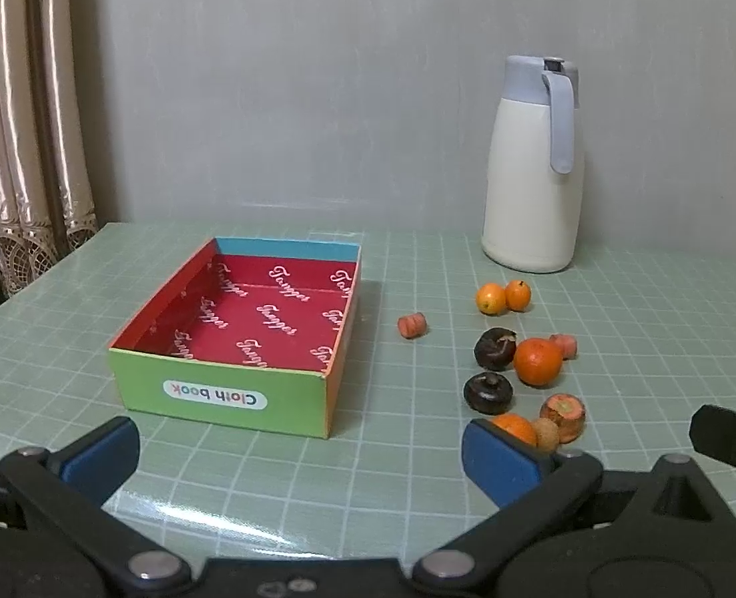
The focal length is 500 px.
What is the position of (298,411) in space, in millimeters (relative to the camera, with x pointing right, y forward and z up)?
(-46, 329, -76)

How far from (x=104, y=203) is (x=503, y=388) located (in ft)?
2.441

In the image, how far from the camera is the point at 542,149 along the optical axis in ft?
1.742

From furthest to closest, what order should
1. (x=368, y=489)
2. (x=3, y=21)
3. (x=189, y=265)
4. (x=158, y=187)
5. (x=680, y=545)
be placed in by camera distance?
(x=158, y=187)
(x=3, y=21)
(x=189, y=265)
(x=368, y=489)
(x=680, y=545)

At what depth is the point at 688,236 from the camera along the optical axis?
70.2 cm

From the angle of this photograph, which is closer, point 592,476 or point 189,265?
point 592,476

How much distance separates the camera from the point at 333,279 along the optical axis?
0.537 meters

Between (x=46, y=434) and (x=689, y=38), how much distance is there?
0.938 m

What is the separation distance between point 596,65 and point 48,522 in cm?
77.4

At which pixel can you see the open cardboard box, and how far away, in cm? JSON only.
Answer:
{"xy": [223, 386], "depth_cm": 32.4}

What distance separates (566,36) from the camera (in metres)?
0.604

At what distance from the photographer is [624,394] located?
0.391 m

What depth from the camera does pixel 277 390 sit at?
322 millimetres

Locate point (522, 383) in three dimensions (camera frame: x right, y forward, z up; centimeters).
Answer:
(13.3, 40.7, -7.1)

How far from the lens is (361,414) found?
37.0 centimetres

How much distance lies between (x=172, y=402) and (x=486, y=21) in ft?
2.043

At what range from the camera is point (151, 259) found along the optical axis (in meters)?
0.613

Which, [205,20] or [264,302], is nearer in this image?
[264,302]
